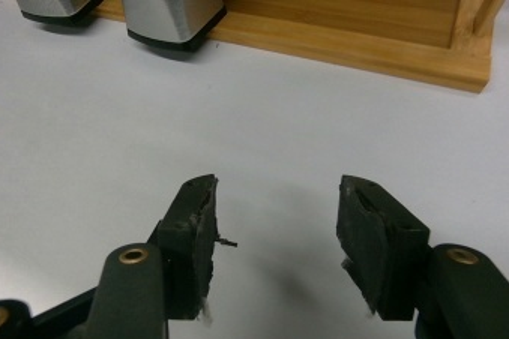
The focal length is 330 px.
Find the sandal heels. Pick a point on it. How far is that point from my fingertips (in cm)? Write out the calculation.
Where the fingertips would meet: pixel (276, 198), depth ≈ 11.2 cm
Sandal heels: pixel (171, 23), depth ≈ 18.7 cm
Ahead = object depth - fingertip depth = 18.7 - 11.2 = 7.5 cm
Right of the fingertips ≈ -5.4 cm
Down from the fingertips ≈ -9.7 cm
Total distance = sqrt(ahead^2 + right^2 + down^2) = sqrt(7.5^2 + (-5.4)^2 + (-9.7)^2) = 13.4 cm
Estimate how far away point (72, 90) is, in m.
0.208
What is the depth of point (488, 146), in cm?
15.7
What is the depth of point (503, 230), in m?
0.136
